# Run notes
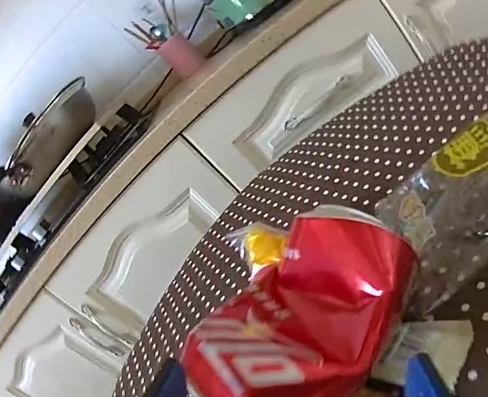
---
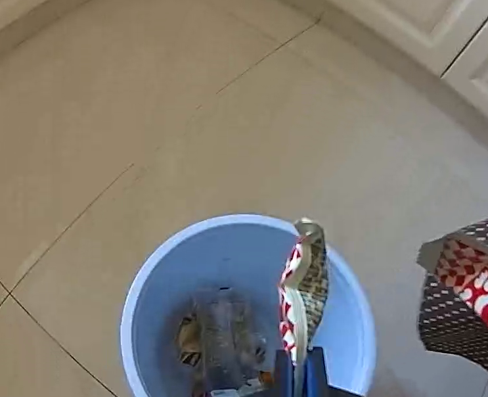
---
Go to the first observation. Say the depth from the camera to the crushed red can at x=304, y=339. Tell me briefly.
About 138 millimetres from the camera.

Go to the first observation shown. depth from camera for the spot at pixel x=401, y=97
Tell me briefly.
Looks like 319 millimetres.

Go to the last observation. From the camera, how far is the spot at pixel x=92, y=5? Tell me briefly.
Estimated at 891 millimetres.

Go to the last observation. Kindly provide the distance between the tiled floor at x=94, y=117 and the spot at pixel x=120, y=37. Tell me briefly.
I'd say 242 millimetres.

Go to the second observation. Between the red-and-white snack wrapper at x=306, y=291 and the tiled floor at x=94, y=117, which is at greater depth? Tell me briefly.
The tiled floor is farther.

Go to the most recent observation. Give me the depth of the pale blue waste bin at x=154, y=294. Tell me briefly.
Roughly 379 millimetres.

